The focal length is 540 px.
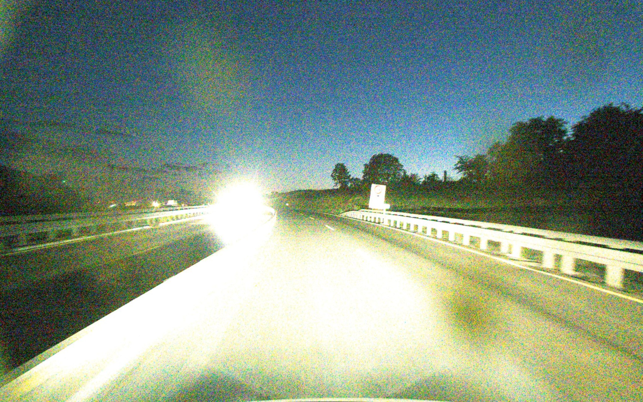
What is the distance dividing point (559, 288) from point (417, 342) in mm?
5091

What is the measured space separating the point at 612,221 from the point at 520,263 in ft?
126

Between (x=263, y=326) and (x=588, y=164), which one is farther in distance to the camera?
(x=588, y=164)

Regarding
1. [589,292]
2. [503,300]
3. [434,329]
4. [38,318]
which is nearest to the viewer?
[434,329]

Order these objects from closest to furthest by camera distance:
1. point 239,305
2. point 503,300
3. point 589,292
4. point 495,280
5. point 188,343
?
point 188,343
point 239,305
point 503,300
point 589,292
point 495,280

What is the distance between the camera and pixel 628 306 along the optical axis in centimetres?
829

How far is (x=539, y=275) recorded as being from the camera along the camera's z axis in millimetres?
11804

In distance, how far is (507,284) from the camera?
10.5 metres

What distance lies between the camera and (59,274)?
1127cm

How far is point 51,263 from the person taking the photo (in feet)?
43.2

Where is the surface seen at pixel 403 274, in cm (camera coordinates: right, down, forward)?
(166, 157, 1166)

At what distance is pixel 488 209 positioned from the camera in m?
43.9

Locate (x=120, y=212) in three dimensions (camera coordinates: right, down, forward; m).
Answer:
(-9.98, 0.67, 26.17)

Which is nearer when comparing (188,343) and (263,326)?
(188,343)

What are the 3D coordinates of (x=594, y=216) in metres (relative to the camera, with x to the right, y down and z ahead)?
(24.34, 1.65, 49.10)

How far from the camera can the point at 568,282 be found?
1062 centimetres

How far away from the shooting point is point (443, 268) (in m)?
12.8

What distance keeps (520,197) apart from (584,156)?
2310cm

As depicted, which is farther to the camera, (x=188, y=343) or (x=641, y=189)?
(x=641, y=189)

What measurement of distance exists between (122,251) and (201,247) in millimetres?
2516

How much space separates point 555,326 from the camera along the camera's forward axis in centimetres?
677

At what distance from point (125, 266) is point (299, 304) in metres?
6.25

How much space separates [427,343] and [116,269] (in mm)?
8530
